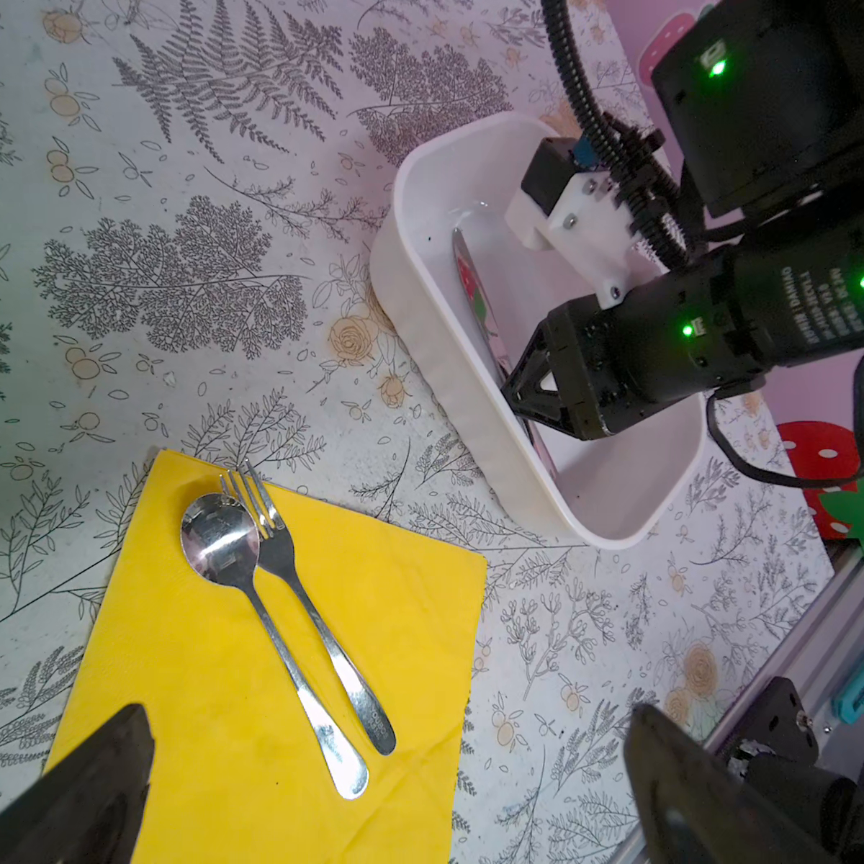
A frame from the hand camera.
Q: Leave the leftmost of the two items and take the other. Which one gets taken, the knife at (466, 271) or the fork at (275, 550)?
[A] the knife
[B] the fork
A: [A]
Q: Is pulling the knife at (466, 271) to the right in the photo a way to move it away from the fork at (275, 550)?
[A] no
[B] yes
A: [B]
